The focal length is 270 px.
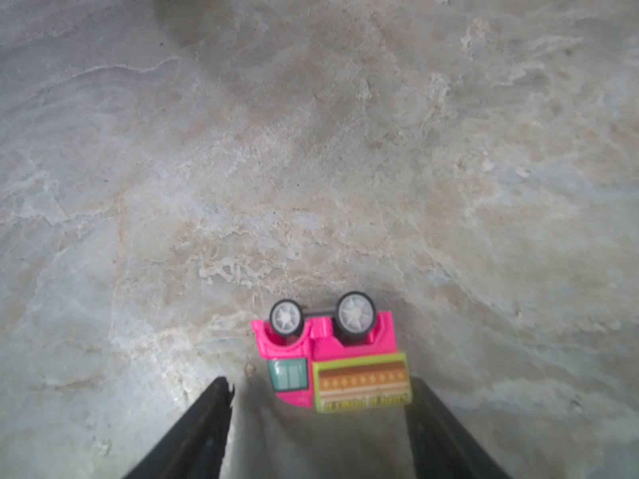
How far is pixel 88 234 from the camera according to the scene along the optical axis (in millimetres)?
132

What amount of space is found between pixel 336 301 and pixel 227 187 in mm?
76

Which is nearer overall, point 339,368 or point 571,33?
point 339,368

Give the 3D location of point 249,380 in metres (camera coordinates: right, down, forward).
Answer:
(-0.028, 0.052, 0.107)

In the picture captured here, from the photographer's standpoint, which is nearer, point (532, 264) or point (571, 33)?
point (532, 264)

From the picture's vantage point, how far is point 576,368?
10.2 centimetres

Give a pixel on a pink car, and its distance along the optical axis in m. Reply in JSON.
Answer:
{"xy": [328, 352], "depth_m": 0.085}

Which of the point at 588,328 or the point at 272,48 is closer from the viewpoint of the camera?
the point at 588,328

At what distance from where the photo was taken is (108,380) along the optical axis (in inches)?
4.31

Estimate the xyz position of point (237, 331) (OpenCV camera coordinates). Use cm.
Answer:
(-3.5, 3.6, 11.3)

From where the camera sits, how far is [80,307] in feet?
0.395

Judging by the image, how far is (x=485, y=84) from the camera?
0.485 feet

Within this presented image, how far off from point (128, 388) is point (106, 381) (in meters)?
0.010

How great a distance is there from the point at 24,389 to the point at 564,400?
0.213 metres

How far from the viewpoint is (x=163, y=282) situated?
122 millimetres

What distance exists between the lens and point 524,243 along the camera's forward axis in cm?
11.9

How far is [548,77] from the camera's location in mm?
147

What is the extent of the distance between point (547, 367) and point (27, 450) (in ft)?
0.664
